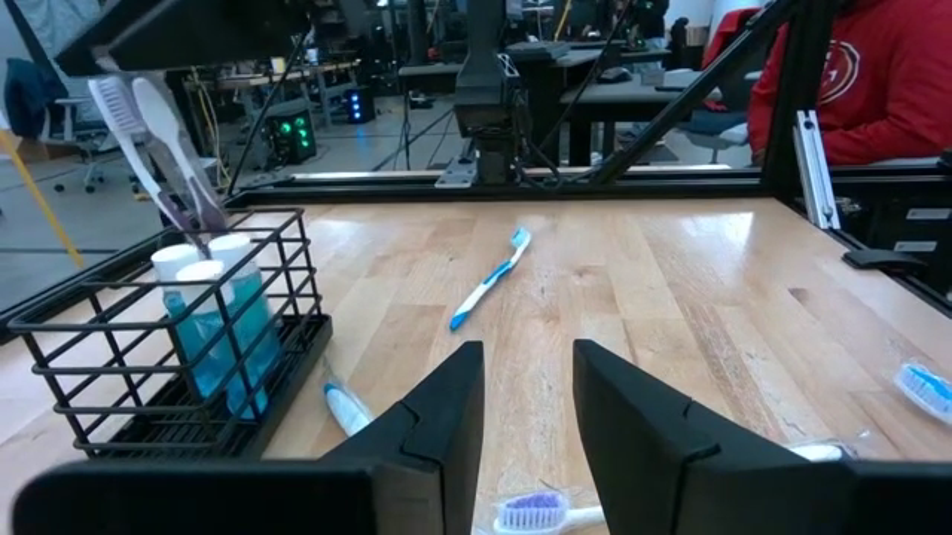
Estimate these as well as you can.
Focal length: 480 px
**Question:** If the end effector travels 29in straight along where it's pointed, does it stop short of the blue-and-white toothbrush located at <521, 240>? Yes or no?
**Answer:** No

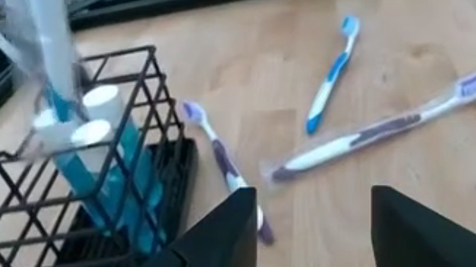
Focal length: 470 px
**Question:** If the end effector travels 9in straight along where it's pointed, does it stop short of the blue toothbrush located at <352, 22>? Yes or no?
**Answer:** Yes

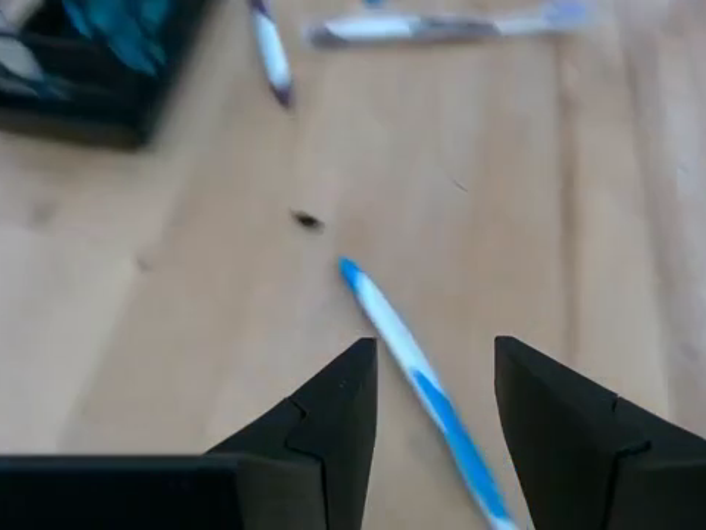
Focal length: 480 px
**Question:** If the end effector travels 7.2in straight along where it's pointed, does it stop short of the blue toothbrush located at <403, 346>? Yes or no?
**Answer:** No

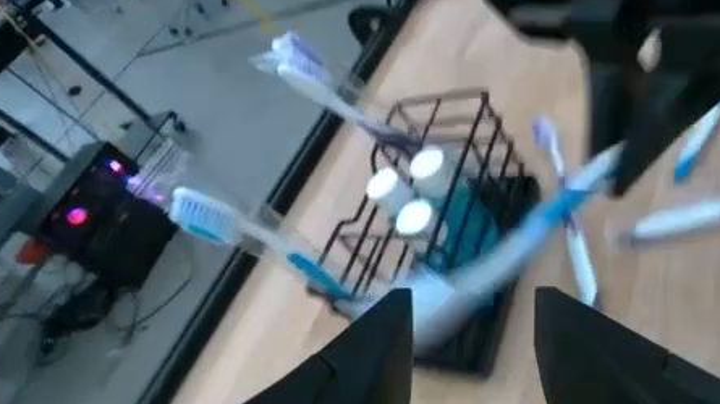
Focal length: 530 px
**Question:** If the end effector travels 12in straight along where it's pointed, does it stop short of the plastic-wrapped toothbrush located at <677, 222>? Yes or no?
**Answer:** No

